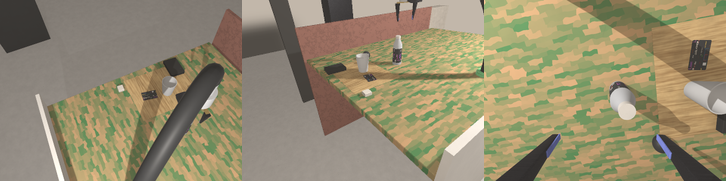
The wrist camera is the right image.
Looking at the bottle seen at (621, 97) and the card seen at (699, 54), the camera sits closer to the bottle.
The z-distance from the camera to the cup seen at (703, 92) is 10.7 inches.
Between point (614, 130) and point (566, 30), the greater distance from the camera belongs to point (614, 130).
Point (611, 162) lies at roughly 16.8 inches from the camera.
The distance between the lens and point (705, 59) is 13.1 inches.
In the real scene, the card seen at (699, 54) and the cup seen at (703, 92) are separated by 5.2 inches, point to point.
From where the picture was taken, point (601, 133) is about 15.7 inches away.
